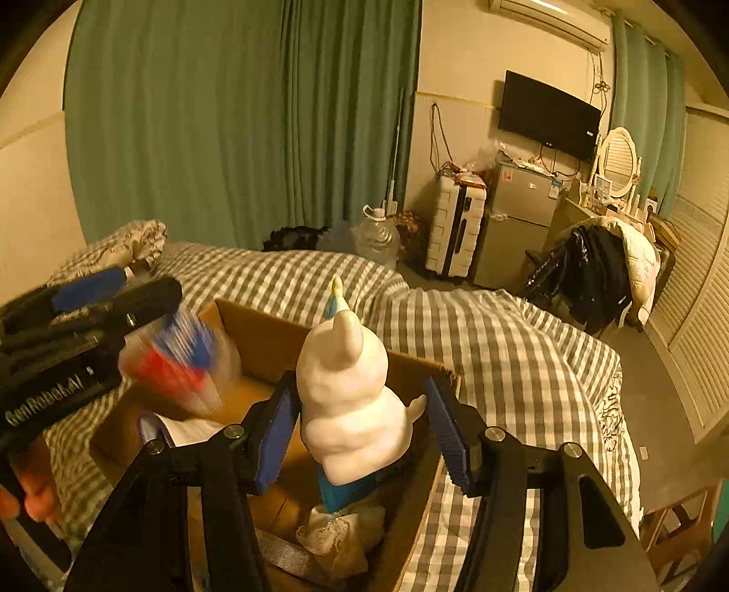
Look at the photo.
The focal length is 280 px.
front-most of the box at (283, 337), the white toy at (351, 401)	white toy
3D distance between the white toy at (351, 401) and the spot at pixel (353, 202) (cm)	205
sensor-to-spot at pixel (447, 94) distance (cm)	137
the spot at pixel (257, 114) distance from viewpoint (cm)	135
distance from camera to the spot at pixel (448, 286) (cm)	165
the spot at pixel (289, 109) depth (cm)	159
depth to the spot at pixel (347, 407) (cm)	9
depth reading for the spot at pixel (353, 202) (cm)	198
